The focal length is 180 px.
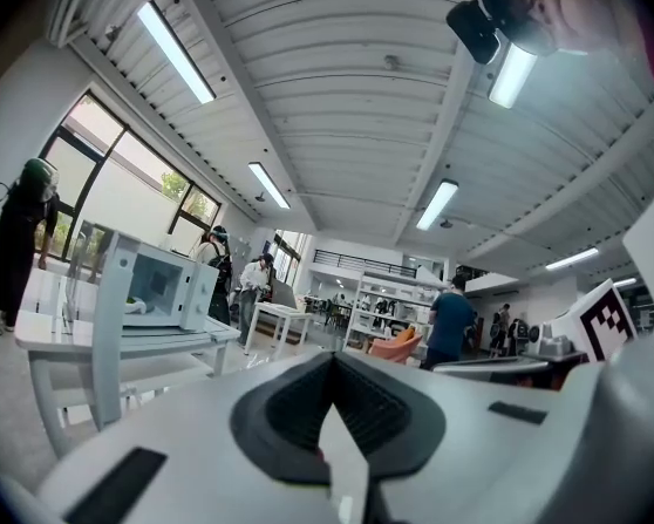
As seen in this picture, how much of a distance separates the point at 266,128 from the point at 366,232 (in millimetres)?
2613

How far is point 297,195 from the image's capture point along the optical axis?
2727mm

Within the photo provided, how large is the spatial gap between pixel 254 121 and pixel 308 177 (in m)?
1.139

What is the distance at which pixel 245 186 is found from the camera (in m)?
3.164

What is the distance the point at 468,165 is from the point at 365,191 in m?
1.401

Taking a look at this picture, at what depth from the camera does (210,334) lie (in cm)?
54.0

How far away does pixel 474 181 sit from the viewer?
1675 millimetres

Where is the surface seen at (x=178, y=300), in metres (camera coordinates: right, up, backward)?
(-0.457, -0.118, -0.449)

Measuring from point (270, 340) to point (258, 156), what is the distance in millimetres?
2858

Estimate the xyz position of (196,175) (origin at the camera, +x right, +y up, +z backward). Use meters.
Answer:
(-2.296, 1.526, -2.534)

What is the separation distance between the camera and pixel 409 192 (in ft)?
7.342

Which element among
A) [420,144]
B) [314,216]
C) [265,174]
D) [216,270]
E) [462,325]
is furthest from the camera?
[314,216]

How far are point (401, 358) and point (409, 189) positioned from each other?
2.220 meters

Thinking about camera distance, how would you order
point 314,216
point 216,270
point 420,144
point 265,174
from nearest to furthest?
point 216,270 < point 420,144 < point 265,174 < point 314,216

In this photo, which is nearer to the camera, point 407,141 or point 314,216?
point 407,141

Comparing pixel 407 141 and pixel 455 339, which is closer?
pixel 455 339

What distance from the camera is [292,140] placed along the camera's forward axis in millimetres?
1866

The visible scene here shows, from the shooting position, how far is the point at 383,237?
346.9 centimetres

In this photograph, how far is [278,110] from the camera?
1.497 metres

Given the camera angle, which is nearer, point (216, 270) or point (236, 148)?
point (216, 270)

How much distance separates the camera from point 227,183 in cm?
313.1

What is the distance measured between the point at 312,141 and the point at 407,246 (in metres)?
2.593

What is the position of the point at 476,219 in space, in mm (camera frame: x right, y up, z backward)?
(2384, 684, -2289)
